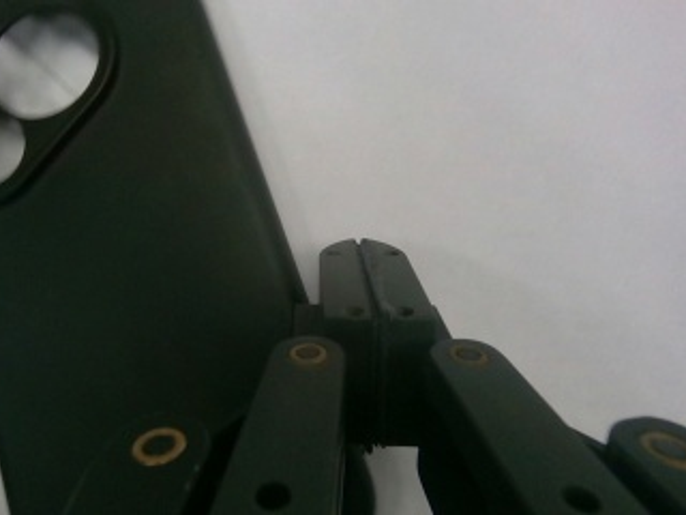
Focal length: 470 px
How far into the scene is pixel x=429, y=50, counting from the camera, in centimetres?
12.3 centimetres.

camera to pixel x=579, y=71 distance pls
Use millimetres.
121 millimetres.

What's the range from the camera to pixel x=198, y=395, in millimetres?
90 millimetres.

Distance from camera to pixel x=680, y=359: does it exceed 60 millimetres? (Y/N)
Y.

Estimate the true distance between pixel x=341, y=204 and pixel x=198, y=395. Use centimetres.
5.6 centimetres.

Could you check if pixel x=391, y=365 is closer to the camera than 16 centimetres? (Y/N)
Y.

